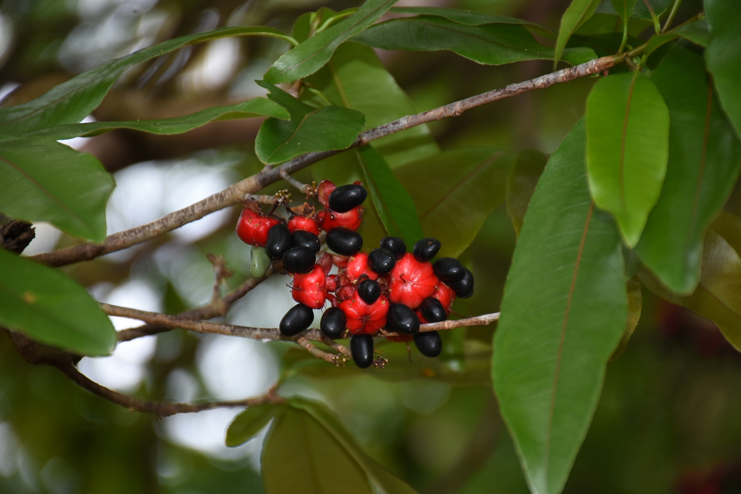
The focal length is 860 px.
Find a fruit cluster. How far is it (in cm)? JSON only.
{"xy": [358, 273], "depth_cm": 26.2}
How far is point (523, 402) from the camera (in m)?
0.209
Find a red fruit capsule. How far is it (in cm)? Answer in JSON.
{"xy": [412, 281], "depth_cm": 25.6}
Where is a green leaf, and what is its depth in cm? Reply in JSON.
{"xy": [173, 122], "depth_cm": 23.2}
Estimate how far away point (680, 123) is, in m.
0.221
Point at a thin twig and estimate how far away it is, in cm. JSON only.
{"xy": [305, 161], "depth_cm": 26.4}
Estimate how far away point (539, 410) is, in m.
0.206
